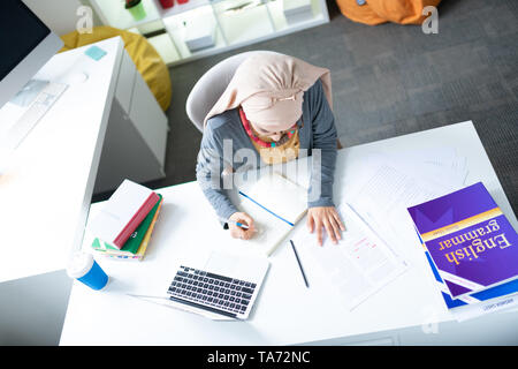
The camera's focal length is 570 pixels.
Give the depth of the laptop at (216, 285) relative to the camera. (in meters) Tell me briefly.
I'd estimate 1.69 m.
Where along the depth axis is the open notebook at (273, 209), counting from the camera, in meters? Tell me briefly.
I'd say 1.79 m.
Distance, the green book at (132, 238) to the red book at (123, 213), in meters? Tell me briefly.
Somewhere around 0.08 m.
